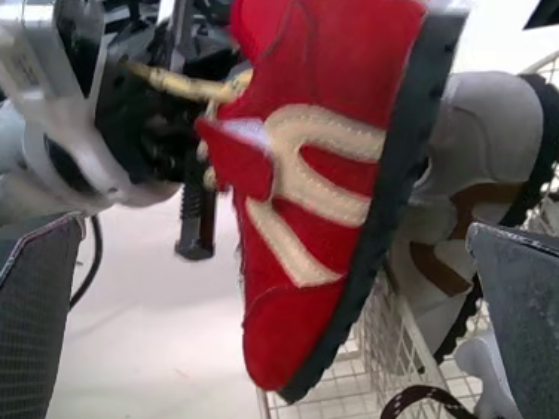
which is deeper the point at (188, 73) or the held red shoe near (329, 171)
the point at (188, 73)

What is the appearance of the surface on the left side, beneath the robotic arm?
A plain white surface

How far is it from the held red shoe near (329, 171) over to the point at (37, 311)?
4.1 in

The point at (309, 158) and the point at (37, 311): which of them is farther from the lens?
the point at (309, 158)

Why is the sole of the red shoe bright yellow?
The sole is black, not yellow.

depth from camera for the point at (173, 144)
9.2 in

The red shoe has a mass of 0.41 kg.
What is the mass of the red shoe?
The mass of the red shoe is 0.41 kg.

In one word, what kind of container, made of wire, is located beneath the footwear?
Basket

